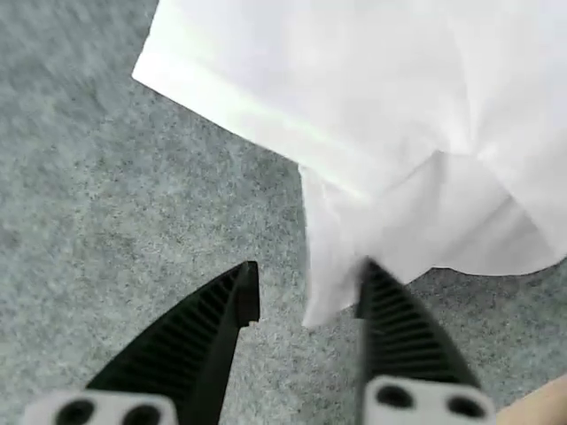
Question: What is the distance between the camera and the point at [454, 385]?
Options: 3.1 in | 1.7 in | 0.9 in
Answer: 3.1 in

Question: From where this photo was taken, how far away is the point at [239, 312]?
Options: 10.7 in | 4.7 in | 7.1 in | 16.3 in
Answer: 4.7 in

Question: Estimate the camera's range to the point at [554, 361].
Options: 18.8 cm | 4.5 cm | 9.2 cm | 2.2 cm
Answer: 18.8 cm

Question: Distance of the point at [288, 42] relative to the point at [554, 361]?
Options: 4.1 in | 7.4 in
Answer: 7.4 in

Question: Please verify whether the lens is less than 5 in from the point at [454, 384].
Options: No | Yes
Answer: Yes

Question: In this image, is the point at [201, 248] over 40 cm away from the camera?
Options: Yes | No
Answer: No

